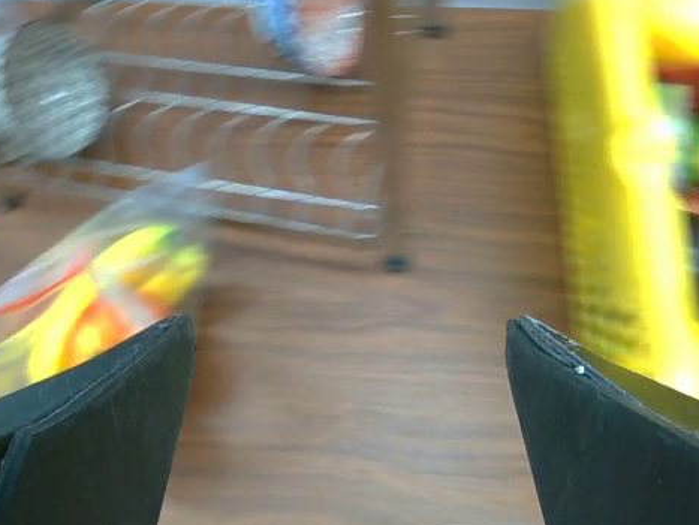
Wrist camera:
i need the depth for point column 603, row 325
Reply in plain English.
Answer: Roughly 14.6 inches.
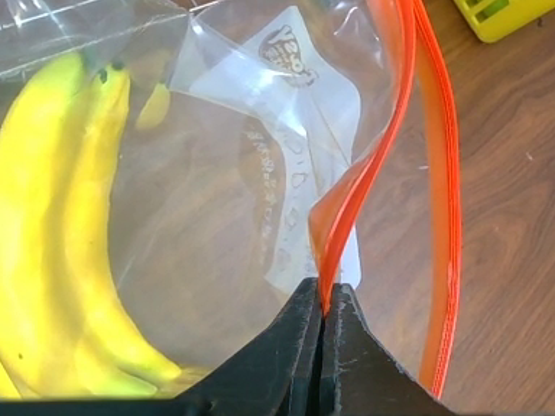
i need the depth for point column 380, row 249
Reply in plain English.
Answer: Roughly 15.9 inches.
